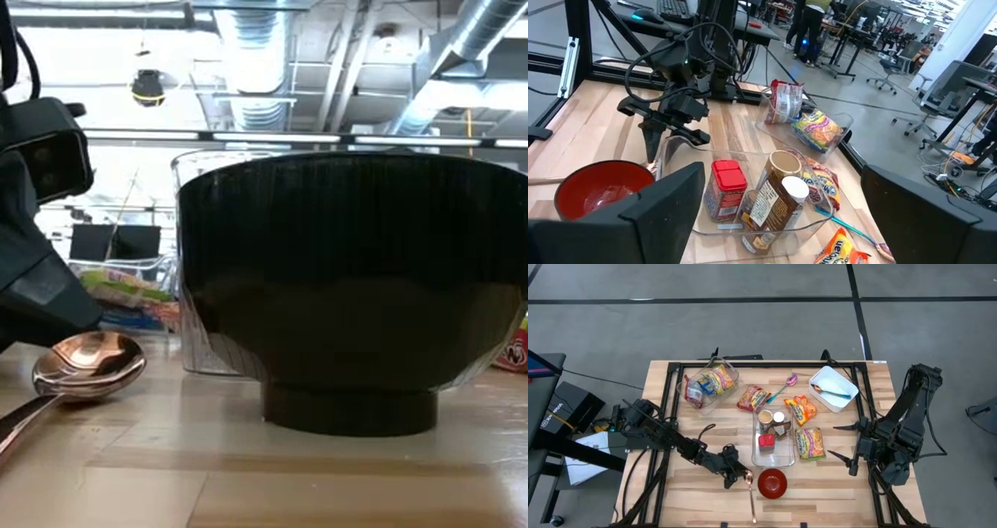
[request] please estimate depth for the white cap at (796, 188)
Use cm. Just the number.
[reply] 36.7
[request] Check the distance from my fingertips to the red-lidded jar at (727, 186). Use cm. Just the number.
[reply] 27.0
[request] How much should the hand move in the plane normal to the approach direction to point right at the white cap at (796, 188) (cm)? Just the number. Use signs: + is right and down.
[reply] 4.1, 15.4
